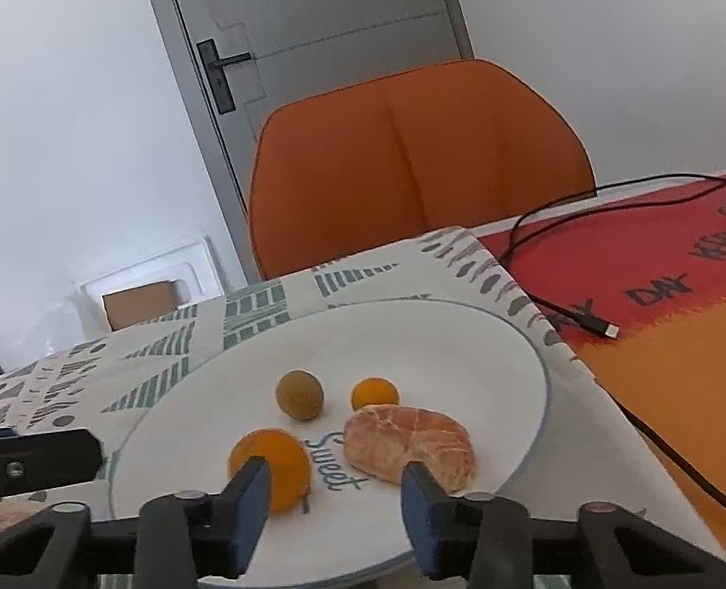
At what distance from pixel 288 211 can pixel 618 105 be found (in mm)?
704

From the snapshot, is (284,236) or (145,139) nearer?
(284,236)

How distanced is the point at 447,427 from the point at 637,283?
0.21 m

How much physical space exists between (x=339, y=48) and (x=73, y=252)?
3.473ft

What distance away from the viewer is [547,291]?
38.6 cm

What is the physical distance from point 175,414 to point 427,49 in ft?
5.20

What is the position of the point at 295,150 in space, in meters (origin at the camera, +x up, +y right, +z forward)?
(0.196, -0.089, 0.742)

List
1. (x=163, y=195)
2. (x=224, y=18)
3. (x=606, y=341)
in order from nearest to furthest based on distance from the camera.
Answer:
1. (x=606, y=341)
2. (x=224, y=18)
3. (x=163, y=195)

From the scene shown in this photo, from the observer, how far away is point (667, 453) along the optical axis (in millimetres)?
206

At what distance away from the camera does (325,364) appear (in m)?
0.32

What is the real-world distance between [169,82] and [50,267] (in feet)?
2.37

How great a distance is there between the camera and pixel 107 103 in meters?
1.52

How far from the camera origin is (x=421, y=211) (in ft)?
2.60

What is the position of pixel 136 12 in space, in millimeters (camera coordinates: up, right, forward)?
(868, -664, 1440)

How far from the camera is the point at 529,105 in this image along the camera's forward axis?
2.407ft

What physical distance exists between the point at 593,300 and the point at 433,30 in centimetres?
148.2

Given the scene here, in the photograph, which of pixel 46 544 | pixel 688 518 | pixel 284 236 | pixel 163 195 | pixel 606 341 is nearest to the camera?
pixel 46 544

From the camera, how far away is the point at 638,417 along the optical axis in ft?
0.79

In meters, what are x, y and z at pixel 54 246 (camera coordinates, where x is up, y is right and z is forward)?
(0.172, -1.004, 1.634)

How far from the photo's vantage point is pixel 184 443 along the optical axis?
0.28 meters

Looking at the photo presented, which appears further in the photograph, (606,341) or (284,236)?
(284,236)

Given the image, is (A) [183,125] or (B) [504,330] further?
(A) [183,125]

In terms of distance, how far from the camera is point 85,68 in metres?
1.47
